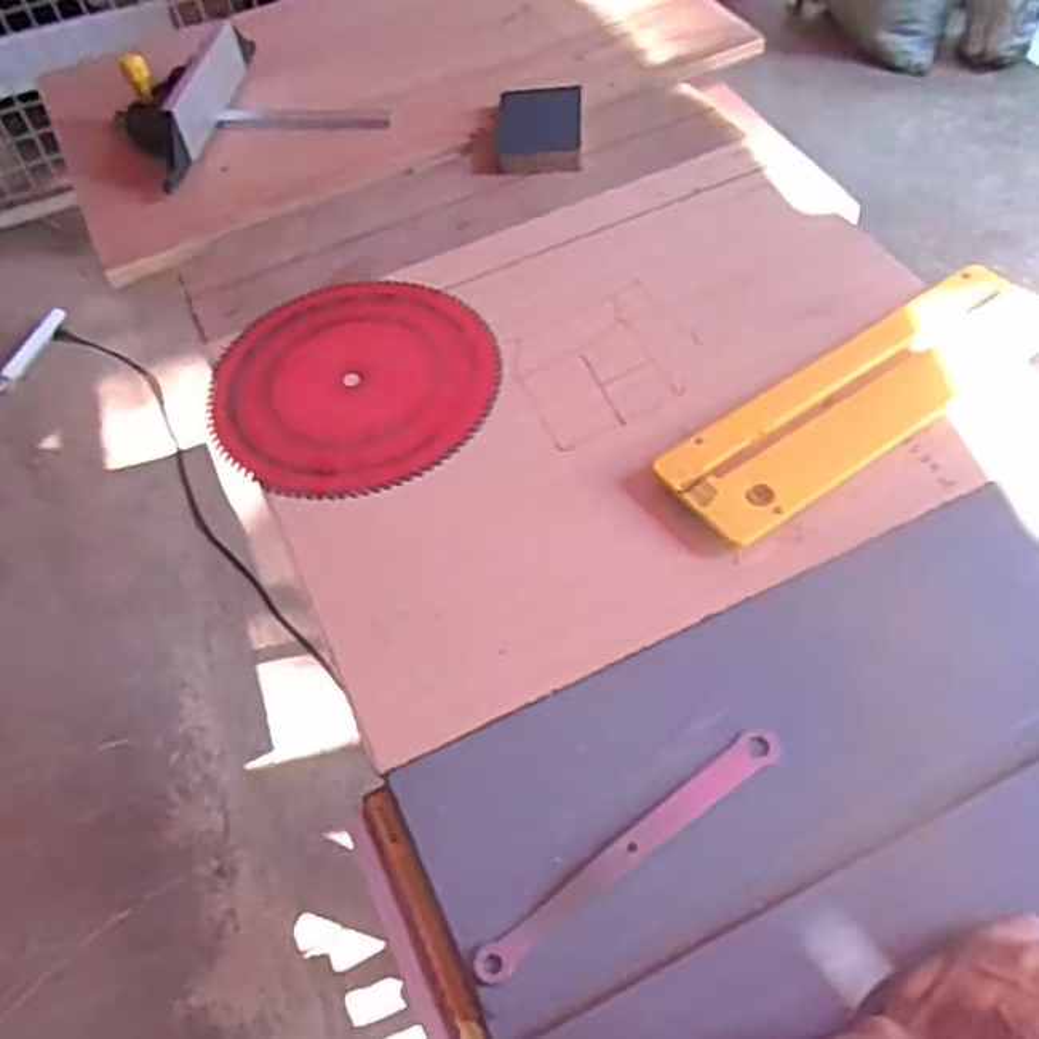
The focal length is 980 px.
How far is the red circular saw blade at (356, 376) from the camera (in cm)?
81.0
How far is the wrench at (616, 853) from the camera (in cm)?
56.1
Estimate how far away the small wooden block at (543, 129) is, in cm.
98.2
